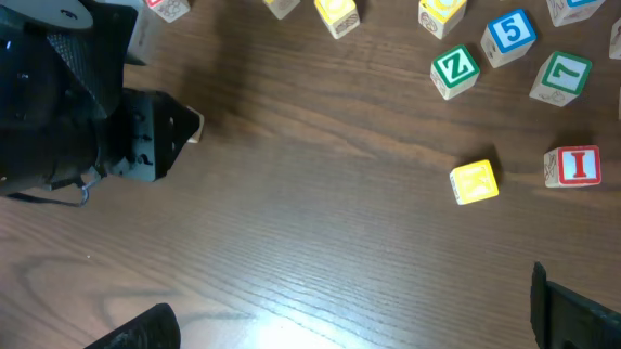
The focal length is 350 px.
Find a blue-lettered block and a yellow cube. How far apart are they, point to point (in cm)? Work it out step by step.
Blue-lettered block: pixel (509, 38), depth ≈ 28.7 cm
Yellow cube: pixel (473, 180), depth ≈ 28.7 cm
Gap in the image plane ≈ 12.1 cm
Depth gap = 28.7 - 28.7 = 0.0 cm
Straight-line distance = √(gap in the image plane² + depth gap²) = √(12.1² + 0.0²) = 12.1 cm
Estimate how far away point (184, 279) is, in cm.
36.5
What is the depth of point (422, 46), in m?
0.332
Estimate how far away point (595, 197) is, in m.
0.296
